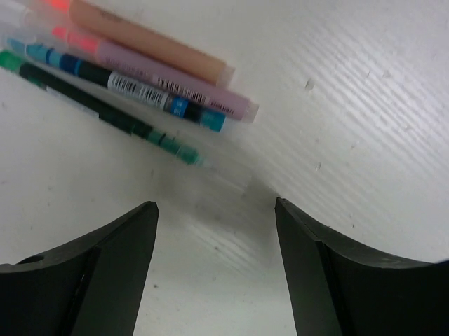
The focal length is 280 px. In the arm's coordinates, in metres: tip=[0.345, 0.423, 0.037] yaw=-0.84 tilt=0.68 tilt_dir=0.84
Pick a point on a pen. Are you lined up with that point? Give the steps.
Pen: at (17, 66)
Spot straight below the gripper: (217, 202)
Gap right in the image ≈ -0.098 m
Gap up in the image ≈ 0.074 m
Image right, in the arm's axes = (cos(yaw), sin(yaw)) = (cos(-0.84), sin(-0.84)) = (0.667, -0.745)
Image up, in the arm's axes = (-sin(yaw), cos(yaw)) = (0.745, 0.667)
Move = gap right × image right + gap up × image up = -0.098 × (0.667, -0.745) + 0.074 × (0.745, 0.667) = (-0.010, 0.122) m
Target = tip + move = (0.345, 0.423) + (-0.010, 0.122) = (0.335, 0.545) m
Length of the move = √((-0.010)² + 0.122²) = 0.122 m
Lined up (within 0.02 m)? 0.122 ≥ 0.02, so no
